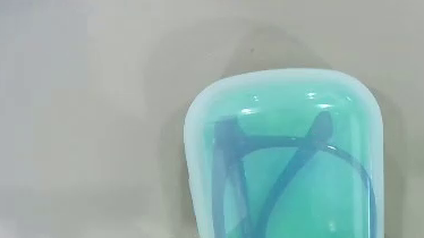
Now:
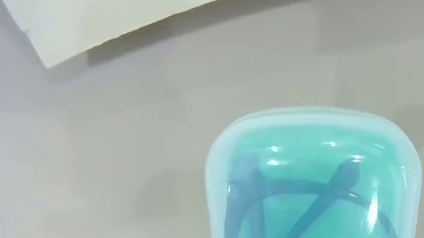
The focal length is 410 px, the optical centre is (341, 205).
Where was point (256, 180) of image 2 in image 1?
moved
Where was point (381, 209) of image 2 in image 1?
moved
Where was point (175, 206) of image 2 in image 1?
[16, 186]
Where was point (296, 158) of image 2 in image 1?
moved
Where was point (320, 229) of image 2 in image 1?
moved
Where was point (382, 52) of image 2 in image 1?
out of view
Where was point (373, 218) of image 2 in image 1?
moved
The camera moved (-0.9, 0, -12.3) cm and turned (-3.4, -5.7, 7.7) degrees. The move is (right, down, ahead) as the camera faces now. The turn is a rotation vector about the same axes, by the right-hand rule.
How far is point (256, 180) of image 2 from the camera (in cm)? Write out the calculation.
Match in image 1: it moved, so can't triangulate
Depth by eye ≈ 10.7 cm
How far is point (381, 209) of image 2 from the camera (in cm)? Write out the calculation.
Match in image 1: it moved, so can't triangulate
Depth by eye ≈ 11.0 cm
